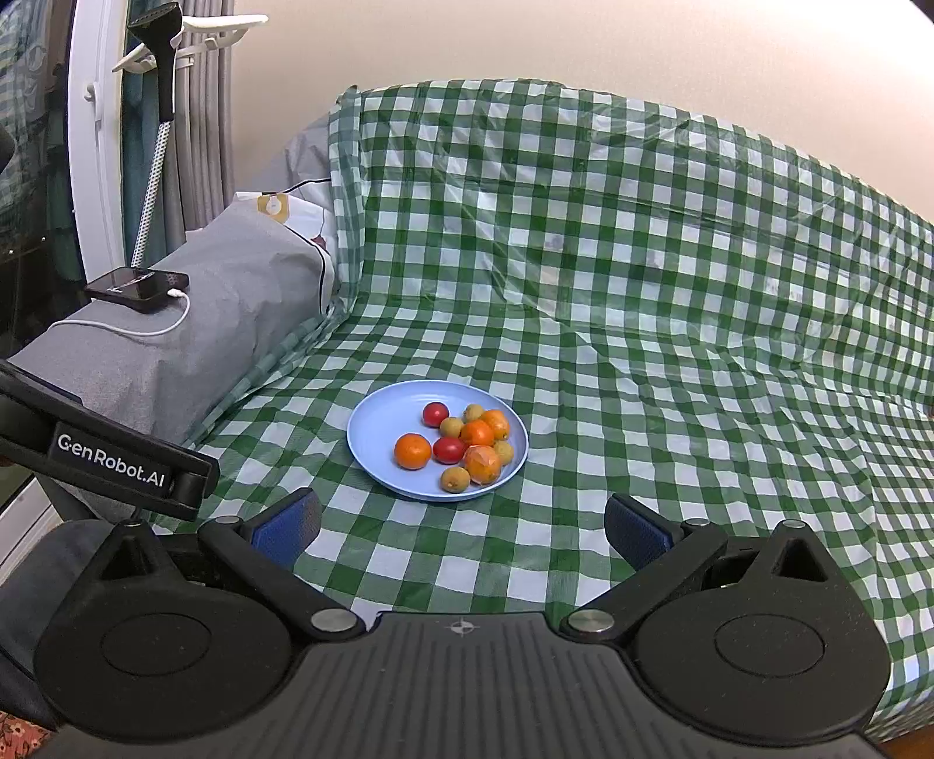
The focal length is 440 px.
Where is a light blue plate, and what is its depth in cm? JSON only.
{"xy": [380, 421], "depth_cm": 49.8}
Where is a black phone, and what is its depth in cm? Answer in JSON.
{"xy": [138, 288], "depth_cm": 38.4}
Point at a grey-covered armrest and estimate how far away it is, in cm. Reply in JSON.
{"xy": [193, 327], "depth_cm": 41.6}
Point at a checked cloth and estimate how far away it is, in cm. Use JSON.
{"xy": [672, 292], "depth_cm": 69.7}
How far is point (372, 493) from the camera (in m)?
0.419
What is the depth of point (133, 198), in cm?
72.7
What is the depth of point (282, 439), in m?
0.453
